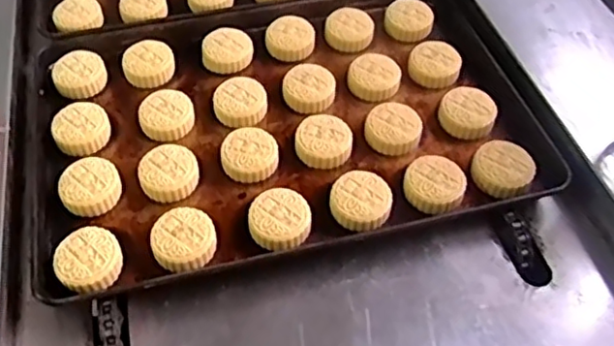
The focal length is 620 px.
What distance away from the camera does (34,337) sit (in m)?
0.63

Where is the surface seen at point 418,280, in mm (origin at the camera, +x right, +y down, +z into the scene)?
(120, 116, 687)

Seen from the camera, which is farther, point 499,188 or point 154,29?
point 154,29

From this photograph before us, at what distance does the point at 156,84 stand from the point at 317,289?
0.35 meters

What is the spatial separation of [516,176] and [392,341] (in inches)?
9.25

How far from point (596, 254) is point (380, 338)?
0.27 metres

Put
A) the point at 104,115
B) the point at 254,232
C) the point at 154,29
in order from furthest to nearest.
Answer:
the point at 154,29, the point at 104,115, the point at 254,232

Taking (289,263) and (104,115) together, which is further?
(104,115)

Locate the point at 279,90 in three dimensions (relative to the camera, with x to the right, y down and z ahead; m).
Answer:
(-0.038, -0.110, 0.813)

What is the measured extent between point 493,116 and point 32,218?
1.841 ft

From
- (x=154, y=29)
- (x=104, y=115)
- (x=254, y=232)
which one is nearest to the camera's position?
(x=254, y=232)

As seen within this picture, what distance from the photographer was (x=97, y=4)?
0.88 m

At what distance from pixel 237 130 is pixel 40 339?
0.32 m

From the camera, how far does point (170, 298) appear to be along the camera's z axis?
2.161 ft

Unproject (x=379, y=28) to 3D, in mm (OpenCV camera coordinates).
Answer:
(107, -217, 919)

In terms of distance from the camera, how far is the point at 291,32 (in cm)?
84.8

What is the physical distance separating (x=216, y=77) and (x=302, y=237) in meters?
0.28

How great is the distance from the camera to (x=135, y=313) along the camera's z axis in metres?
0.65

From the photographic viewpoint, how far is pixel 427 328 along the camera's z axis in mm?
655

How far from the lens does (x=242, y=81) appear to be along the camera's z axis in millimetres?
788

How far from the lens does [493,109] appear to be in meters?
0.78

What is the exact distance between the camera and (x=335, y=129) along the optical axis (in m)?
0.75

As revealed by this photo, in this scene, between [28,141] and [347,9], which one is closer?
[28,141]
